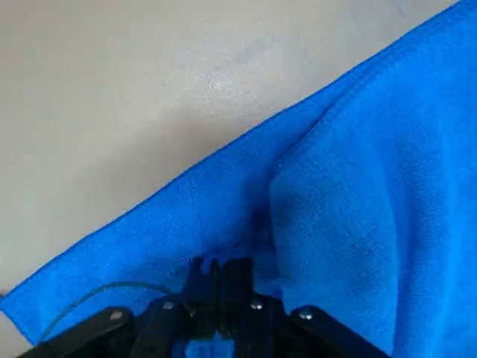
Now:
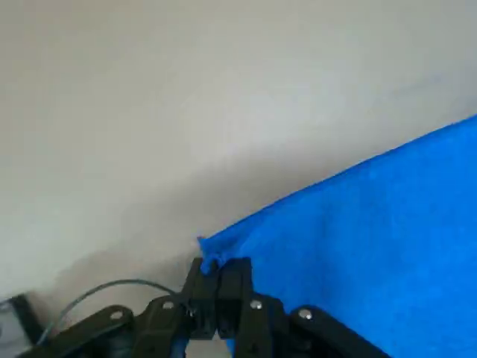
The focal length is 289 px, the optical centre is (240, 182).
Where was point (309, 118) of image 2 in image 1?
[110, 115]
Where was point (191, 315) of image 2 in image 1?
on the gripper
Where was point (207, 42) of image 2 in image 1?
out of view
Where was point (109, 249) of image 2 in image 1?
out of view
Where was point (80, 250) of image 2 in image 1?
out of view
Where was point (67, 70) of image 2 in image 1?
out of view
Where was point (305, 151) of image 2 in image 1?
[113, 160]
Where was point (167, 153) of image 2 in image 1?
out of view
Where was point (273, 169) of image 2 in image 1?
[75, 190]
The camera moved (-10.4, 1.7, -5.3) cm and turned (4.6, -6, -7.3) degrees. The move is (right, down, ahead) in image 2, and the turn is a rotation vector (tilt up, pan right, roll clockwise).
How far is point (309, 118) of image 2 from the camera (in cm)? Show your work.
Same point in image 1: (110, 115)
Lens distortion: small
With the camera's turn undone = (110, 115) rotated by (-4.6, 6, 7.3) degrees = (154, 128)
Disparity in x = 154 − 309 = -155 px
Pixels from centre = 154 − 240 = -86 px
Depth = (focal length × move right − pixels from centre × move ahead) ÷ disparity = (289 × (-10.4) − (-86) × (-5.3)) ÷ (-155) = (-3005.6 − 455.8) ÷ (-155) = -3461.4 ÷ (-155) = 22.3 cm
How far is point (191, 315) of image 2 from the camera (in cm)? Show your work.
Same point in image 1: it moves with the camera, so can't triangulate
Estimated depth ≈ 11.1 cm
